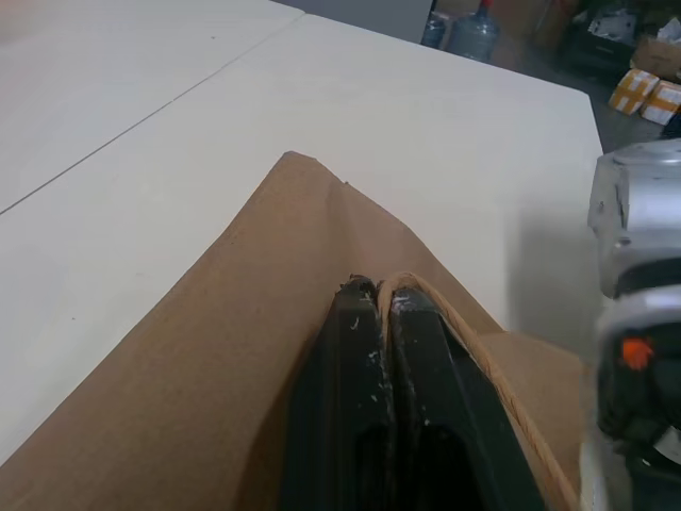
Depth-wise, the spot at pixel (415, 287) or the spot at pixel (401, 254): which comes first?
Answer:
the spot at pixel (415, 287)
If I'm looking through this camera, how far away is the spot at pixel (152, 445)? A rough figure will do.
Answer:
7 centimetres
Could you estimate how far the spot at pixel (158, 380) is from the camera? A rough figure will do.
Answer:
8 centimetres
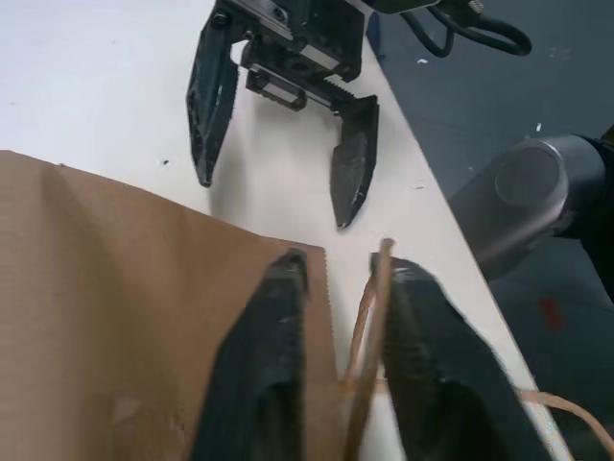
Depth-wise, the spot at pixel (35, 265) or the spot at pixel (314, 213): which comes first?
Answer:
the spot at pixel (35, 265)
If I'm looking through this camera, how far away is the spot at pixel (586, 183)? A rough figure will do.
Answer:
32 centimetres
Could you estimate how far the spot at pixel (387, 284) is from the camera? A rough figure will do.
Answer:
8 centimetres
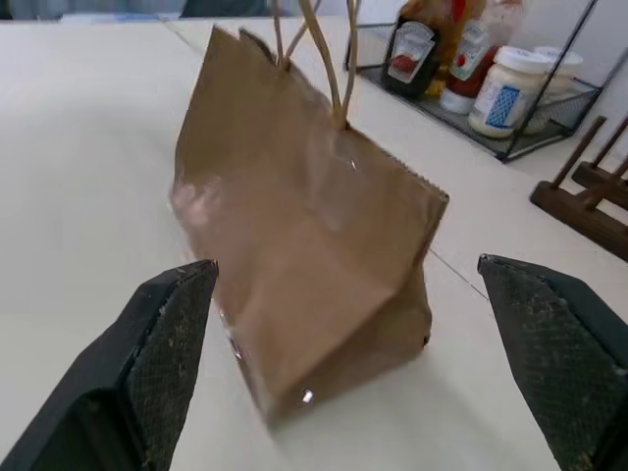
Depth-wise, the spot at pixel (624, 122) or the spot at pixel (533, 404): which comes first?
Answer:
the spot at pixel (533, 404)
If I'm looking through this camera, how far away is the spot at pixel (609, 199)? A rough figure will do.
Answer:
44 centimetres
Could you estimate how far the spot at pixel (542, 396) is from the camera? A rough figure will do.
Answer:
8 centimetres
